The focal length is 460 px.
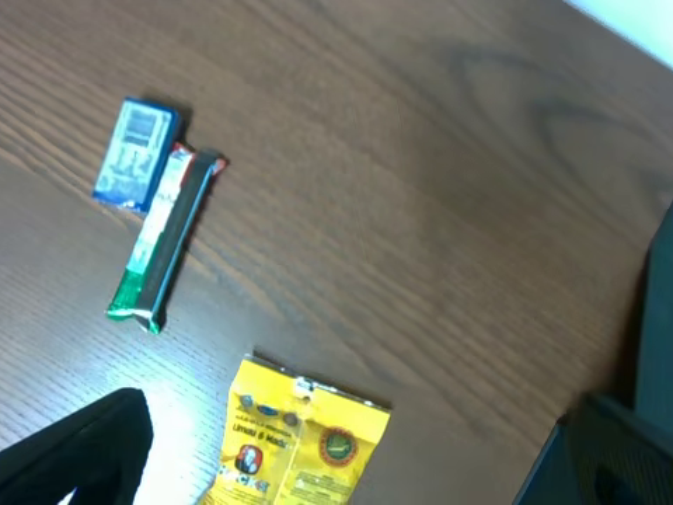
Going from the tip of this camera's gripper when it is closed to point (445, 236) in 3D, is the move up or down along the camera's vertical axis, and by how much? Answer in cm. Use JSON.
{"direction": "up", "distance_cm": 4.7}

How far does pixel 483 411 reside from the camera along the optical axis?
0.348 metres

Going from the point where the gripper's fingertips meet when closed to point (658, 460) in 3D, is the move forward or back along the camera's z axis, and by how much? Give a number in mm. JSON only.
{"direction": "back", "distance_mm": 30}

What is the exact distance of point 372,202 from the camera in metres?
0.357

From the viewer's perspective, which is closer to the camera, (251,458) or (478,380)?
(251,458)

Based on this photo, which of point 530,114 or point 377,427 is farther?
point 530,114

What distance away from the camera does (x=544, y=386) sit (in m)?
0.352

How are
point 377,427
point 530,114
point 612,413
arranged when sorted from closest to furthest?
point 612,413
point 377,427
point 530,114

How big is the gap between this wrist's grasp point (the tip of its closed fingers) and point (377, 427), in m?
0.260

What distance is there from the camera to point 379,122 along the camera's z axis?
362 millimetres

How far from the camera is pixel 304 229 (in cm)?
35.3

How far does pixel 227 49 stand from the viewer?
0.361 metres

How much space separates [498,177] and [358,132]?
119 mm

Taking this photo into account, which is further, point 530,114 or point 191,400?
point 530,114

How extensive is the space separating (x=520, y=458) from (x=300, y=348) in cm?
19.2

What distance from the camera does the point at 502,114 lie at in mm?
369

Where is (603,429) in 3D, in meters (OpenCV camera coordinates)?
(0.048, 0.032, 0.079)

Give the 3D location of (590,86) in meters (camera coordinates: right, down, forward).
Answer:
(0.216, -0.141, 0.375)

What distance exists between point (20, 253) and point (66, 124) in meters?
0.101

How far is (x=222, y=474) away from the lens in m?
0.302

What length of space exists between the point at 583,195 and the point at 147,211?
13.46 inches

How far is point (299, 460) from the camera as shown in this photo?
0.313 metres

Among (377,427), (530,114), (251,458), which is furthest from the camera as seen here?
(530,114)

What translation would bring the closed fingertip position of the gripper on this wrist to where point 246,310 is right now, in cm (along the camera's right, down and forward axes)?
(-7.1, 1.0, 25.0)

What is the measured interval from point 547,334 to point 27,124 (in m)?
0.431

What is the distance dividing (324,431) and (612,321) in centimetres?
24.6

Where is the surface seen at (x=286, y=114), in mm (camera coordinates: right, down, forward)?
(-39, -108, 359)
